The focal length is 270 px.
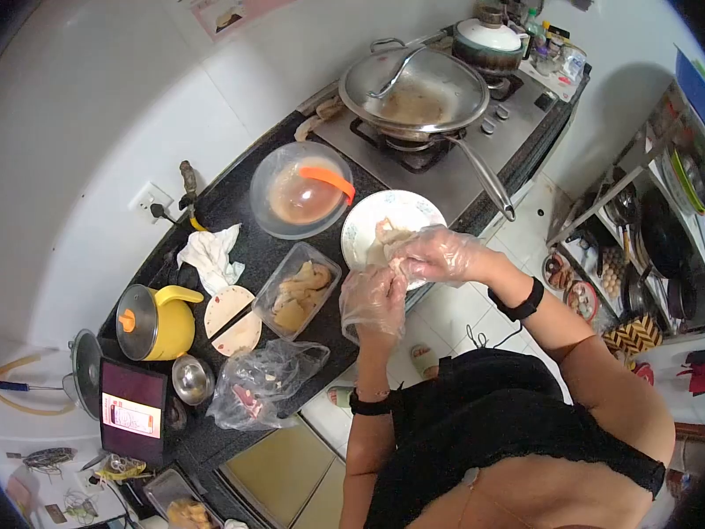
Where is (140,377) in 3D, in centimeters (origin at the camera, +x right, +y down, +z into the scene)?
(-47.7, 25.6, 43.0)

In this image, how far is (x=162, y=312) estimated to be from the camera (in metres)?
0.45

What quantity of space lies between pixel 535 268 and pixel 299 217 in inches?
50.47

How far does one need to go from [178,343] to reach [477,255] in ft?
2.02

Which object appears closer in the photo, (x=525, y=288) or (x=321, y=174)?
(x=525, y=288)

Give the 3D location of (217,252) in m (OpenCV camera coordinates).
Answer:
(-0.322, -0.029, 0.590)

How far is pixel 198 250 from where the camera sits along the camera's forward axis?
587 mm

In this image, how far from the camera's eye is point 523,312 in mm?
316

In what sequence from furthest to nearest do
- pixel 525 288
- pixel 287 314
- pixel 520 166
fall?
pixel 520 166
pixel 287 314
pixel 525 288

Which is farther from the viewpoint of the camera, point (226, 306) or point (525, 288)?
point (226, 306)

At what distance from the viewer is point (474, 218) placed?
54.3 centimetres

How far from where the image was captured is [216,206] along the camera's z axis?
0.63 meters

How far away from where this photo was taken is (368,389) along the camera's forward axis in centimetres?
34.3

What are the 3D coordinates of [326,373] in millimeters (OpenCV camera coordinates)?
(-50, 211, 493)

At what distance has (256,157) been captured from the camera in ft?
2.03

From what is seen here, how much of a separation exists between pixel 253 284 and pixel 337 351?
0.24m

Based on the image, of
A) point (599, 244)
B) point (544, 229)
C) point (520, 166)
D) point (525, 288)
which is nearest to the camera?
point (525, 288)

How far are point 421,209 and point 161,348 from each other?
620 millimetres

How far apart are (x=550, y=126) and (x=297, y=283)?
2.719 ft

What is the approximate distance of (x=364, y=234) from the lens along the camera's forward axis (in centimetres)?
54.6

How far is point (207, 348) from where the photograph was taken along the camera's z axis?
546 mm

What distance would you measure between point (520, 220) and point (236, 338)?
4.962 ft

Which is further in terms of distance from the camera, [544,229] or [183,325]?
[544,229]
